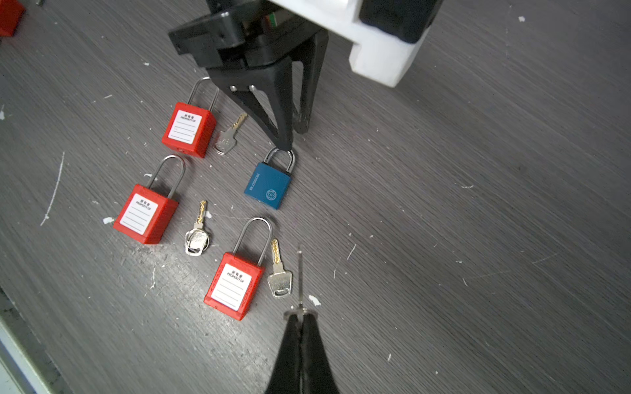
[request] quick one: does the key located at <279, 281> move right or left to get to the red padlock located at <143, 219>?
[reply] left
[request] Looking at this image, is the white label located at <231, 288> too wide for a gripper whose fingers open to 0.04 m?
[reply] Nope.
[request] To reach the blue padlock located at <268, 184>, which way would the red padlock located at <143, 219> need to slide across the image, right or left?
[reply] right
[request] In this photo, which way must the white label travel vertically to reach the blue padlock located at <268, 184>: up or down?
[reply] up
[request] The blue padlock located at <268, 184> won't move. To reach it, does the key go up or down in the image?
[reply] up
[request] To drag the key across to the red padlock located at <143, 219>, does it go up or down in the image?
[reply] up
